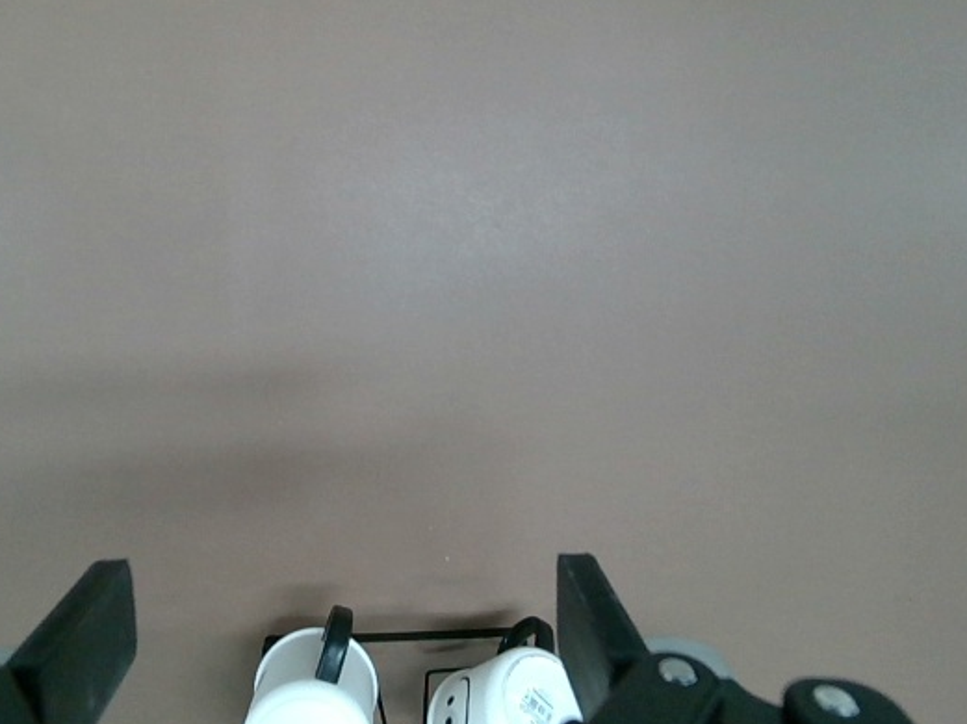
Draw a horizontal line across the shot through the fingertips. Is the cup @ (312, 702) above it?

no

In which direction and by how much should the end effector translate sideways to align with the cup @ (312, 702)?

0.039 meters to the left

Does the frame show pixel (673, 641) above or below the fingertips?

below

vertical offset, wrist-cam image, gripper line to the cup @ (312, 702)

0.226 meters down

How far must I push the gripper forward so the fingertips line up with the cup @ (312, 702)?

0.269 meters

